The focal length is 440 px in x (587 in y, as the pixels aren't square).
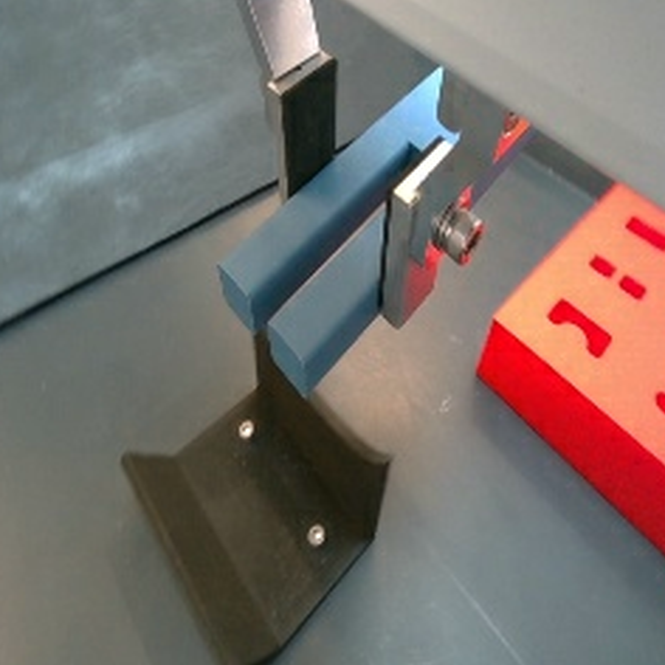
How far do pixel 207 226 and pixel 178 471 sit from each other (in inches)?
8.39

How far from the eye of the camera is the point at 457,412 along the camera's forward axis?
1.112 ft

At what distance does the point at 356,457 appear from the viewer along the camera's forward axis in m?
0.246

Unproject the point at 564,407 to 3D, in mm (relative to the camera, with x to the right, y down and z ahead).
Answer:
(162, 39, 305)

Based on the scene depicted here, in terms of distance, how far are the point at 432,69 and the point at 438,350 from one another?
0.380 meters

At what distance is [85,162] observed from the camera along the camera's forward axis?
0.390 meters

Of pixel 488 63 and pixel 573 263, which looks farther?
pixel 573 263

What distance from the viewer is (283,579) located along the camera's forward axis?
0.857ft

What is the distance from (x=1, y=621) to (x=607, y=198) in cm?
52.8

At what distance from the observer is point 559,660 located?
0.252m

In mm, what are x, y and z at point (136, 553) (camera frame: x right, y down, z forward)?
(-122, 103, 272)

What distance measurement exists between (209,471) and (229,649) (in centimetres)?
9.8

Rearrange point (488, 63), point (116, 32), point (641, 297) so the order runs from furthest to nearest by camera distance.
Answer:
1. point (116, 32)
2. point (641, 297)
3. point (488, 63)

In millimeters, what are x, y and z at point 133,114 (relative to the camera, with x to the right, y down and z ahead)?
(-188, -155, 412)

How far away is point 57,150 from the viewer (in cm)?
38.0

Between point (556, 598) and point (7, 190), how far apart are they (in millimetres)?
469

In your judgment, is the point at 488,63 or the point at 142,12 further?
the point at 142,12

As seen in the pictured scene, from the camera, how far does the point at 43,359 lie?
1.133ft

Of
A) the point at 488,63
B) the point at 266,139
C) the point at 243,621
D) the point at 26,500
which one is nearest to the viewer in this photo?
the point at 488,63

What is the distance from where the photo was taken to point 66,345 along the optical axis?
13.93 inches

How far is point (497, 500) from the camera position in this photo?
0.991 feet

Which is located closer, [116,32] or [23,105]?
[23,105]

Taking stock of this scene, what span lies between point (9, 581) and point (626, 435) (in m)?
0.384
